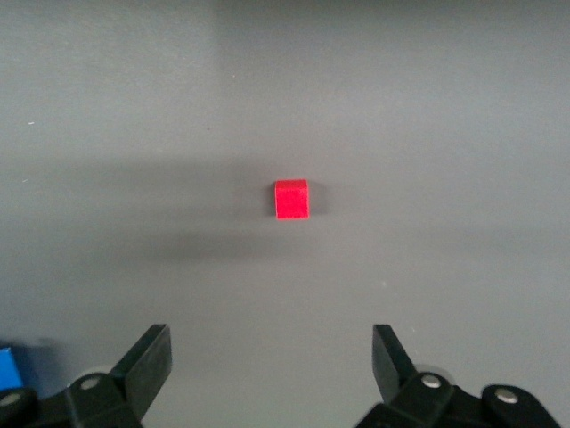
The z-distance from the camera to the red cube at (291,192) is 37.0 cm.
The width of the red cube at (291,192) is 3.5 cm.
